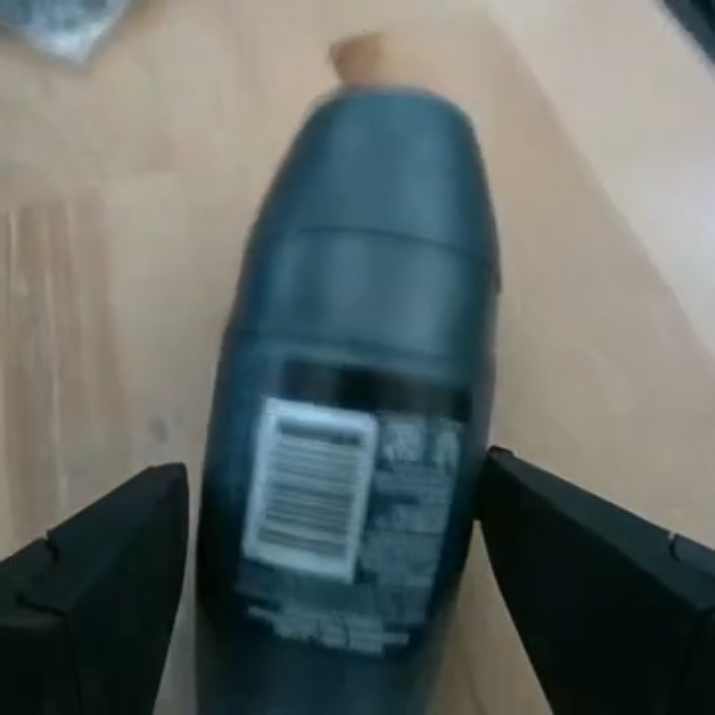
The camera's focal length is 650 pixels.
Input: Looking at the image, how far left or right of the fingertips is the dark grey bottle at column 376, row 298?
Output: 0.5 cm to the right
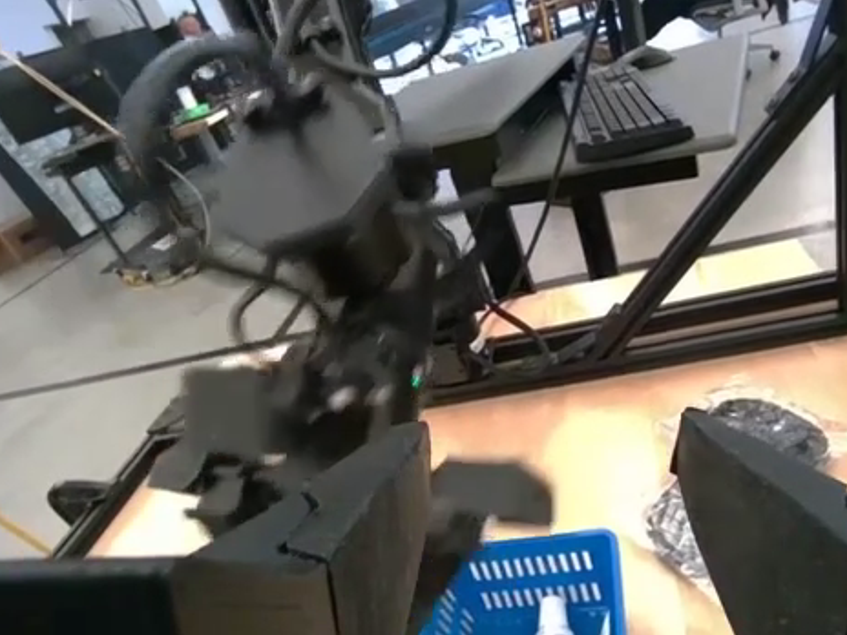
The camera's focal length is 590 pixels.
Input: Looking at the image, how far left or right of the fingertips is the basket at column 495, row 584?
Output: 1.1 cm to the left
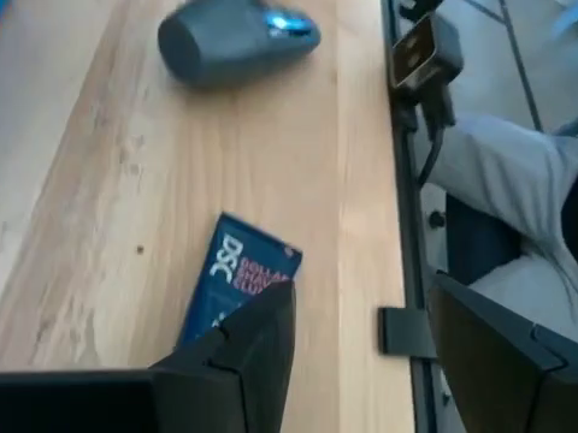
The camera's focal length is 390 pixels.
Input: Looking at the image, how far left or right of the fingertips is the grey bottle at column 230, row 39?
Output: 5.6 cm to the left
